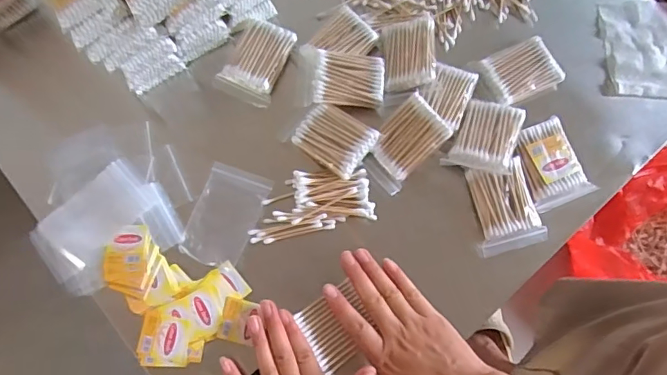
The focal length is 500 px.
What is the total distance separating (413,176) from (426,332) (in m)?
0.17

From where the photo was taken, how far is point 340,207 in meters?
0.49

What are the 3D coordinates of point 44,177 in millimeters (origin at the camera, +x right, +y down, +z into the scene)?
(-316, -11, 541)

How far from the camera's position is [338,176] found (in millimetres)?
491

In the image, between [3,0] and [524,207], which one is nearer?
[524,207]

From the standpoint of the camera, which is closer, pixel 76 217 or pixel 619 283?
pixel 76 217

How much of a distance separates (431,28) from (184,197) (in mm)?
310

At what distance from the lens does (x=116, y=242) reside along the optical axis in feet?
1.58

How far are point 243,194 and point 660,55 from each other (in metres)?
0.47

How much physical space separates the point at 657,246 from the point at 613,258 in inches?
5.64

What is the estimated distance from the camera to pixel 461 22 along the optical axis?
0.55m

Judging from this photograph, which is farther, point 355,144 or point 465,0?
point 465,0

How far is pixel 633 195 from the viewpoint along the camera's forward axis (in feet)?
2.80

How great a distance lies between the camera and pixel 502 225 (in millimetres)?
477

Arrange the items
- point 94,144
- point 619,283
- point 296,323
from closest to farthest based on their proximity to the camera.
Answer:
point 296,323 → point 94,144 → point 619,283

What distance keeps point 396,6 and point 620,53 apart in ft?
0.81

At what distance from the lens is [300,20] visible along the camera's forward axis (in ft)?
1.87

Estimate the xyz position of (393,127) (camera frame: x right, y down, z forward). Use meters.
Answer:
(0.060, -0.060, 0.493)

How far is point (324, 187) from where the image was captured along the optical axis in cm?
49.1

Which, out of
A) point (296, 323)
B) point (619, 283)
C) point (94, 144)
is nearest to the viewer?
point (296, 323)

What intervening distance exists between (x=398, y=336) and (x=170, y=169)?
0.28m

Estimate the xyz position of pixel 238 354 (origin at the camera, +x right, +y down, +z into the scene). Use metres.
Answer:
(-0.092, 0.161, 0.478)

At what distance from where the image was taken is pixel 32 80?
2.036 ft
